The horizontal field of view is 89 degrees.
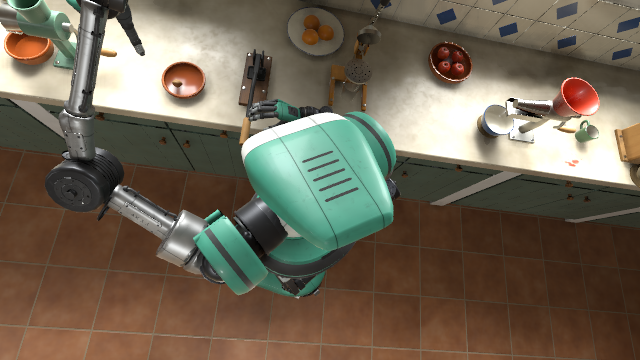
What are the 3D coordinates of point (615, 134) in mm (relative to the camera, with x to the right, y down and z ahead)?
(1377, -212, 1526)

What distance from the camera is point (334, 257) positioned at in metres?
0.821

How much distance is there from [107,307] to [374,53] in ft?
6.060

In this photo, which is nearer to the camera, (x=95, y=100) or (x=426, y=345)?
(x=95, y=100)

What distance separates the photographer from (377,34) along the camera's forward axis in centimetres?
106.5

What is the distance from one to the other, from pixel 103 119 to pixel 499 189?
1908mm

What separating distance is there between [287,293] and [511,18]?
1.640 m

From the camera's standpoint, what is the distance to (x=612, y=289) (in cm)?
226.6

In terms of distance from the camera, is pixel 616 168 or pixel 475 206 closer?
pixel 616 168

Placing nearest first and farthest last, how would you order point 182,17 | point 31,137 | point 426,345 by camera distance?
1. point 182,17
2. point 31,137
3. point 426,345

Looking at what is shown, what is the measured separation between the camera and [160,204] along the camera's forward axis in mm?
1914

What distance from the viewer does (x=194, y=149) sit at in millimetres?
1579

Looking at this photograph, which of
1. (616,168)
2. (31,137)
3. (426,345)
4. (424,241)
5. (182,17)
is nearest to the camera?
(182,17)

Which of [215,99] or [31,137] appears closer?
[215,99]

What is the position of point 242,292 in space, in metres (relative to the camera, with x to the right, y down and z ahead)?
(-0.160, 0.232, 0.676)

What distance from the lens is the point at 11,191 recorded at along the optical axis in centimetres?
179.9

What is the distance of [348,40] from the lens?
1.421 metres

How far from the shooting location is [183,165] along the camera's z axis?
183.0 cm

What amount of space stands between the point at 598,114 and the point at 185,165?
2099 mm

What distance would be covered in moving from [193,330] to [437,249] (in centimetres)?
153.3

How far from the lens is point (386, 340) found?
1.914m

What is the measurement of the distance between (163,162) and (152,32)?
750mm

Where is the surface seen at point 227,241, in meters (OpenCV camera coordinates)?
(-0.179, 0.119, 0.634)
